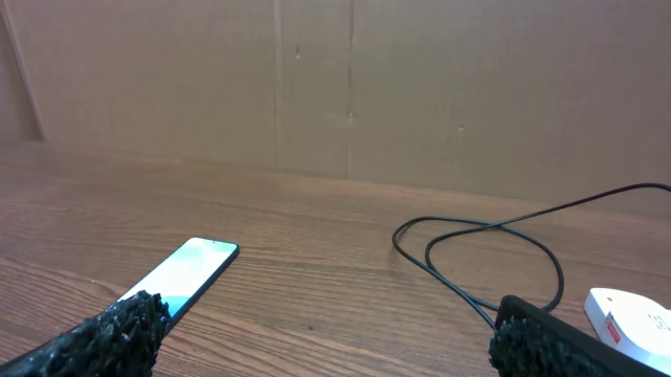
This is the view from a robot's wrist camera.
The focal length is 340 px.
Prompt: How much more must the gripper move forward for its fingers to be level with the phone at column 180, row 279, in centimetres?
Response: 22.8 centimetres in the pointing direction.

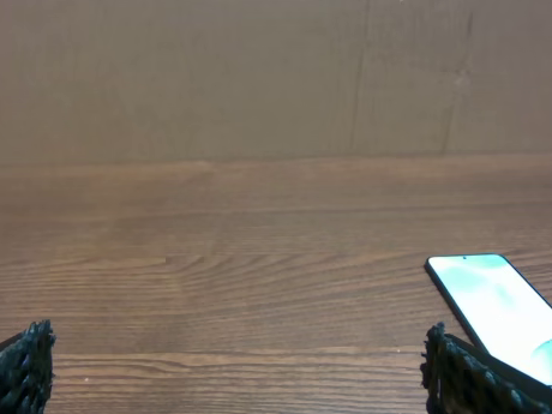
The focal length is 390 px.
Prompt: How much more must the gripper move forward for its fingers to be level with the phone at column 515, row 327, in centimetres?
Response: 15.9 centimetres in the pointing direction.

